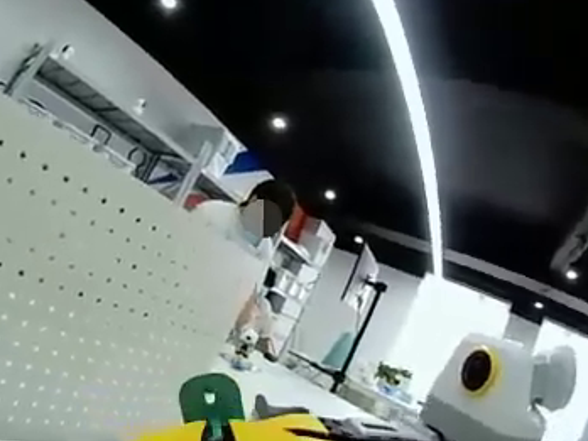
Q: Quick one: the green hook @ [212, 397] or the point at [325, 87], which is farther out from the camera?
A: The point at [325, 87]
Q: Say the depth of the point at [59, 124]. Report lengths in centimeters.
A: About 180.6 cm
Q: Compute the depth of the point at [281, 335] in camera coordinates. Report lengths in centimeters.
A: About 506.5 cm
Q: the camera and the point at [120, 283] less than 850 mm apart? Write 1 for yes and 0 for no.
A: 1
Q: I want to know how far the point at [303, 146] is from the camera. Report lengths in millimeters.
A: About 4214 mm
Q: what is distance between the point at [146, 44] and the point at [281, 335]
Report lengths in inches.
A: About 164.3 in
